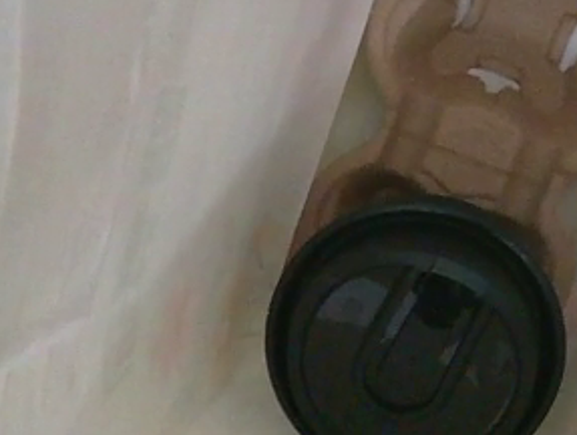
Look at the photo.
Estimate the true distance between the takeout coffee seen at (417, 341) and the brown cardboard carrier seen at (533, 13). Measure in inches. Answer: 6.6
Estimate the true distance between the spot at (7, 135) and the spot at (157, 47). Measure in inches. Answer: 1.7
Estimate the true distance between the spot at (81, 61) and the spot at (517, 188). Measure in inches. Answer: 8.3
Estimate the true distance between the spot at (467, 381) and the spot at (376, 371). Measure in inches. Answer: 1.0
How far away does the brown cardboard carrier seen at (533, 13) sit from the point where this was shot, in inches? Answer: 12.8
